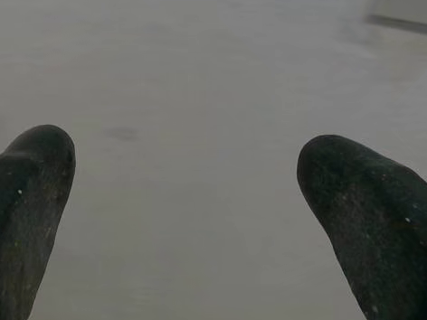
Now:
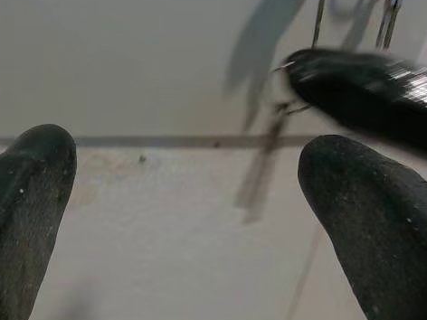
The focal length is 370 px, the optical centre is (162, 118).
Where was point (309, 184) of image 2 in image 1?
on the gripper
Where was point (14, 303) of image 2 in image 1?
on the gripper
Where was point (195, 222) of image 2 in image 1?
out of view
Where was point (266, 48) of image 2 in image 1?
out of view
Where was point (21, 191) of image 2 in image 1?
on the gripper
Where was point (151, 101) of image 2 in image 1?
out of view
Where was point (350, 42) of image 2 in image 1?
out of view
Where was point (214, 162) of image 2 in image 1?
out of view
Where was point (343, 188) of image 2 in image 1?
on the gripper
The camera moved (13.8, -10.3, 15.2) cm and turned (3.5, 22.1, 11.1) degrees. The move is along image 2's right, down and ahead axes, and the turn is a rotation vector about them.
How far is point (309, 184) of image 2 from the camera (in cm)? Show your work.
Match in image 1: it moves with the camera, so can't triangulate
Depth by eye ≈ 9.9 cm
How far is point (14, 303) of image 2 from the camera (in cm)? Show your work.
Match in image 1: it moves with the camera, so can't triangulate
Depth by eye ≈ 6.6 cm
